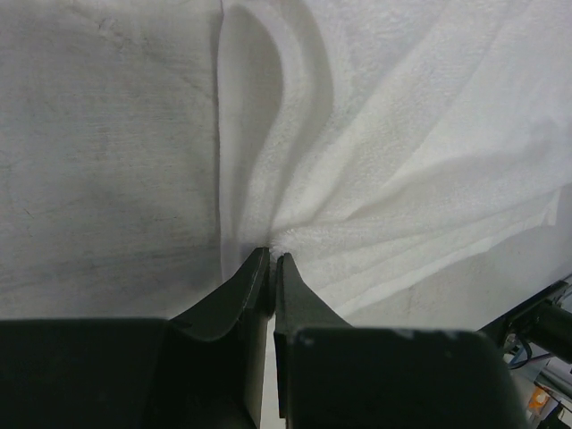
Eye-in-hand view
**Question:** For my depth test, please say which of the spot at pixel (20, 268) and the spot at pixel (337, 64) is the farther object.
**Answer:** spot at pixel (337, 64)

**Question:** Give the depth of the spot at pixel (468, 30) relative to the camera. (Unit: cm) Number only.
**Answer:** 18.6

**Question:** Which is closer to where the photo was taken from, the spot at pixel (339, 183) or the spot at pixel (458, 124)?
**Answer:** spot at pixel (339, 183)

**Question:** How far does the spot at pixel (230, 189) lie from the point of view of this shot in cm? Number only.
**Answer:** 13.9

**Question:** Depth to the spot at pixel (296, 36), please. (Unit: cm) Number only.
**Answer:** 13.0

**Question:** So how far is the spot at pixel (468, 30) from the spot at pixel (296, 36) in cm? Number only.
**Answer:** 11.5

